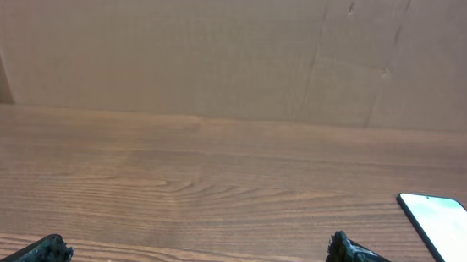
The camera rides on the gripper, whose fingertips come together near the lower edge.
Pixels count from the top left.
The phone sits on which side of the fingers, left or right?
Options: right | left
=> right
how far forward must the claw go to be level with the phone
Options: 12.1 inches | 7.8 inches | 18.8 inches
=> 7.8 inches
